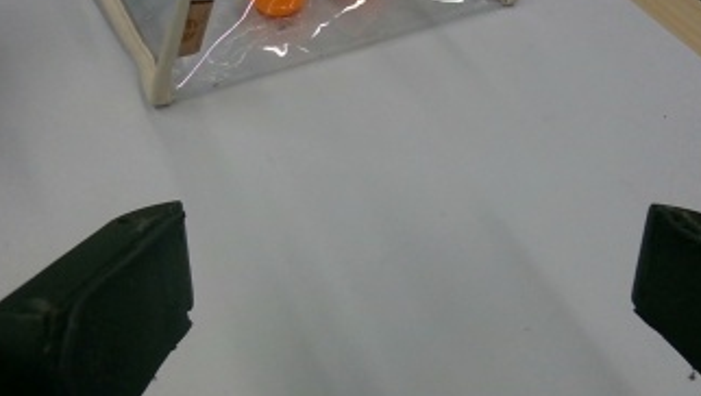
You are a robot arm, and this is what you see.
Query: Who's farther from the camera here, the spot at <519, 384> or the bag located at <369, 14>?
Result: the bag located at <369, 14>
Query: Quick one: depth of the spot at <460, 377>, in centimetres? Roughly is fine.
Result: ~19 centimetres
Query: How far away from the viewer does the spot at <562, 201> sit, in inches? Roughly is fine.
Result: ~10 inches
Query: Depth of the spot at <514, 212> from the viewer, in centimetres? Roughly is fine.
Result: ~24 centimetres
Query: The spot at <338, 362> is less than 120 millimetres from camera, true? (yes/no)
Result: no
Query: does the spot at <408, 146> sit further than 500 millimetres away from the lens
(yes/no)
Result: no
